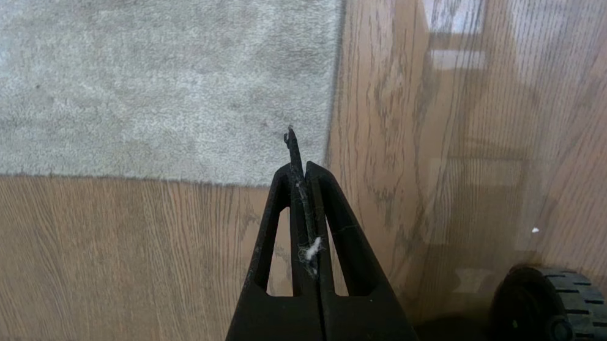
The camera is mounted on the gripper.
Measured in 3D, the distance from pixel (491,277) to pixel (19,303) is 27.8 in.
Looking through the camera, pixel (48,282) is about 21.6 in away.
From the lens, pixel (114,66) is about 17.0 in away.
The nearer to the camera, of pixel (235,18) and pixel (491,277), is pixel (235,18).
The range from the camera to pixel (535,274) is 19.9 in.
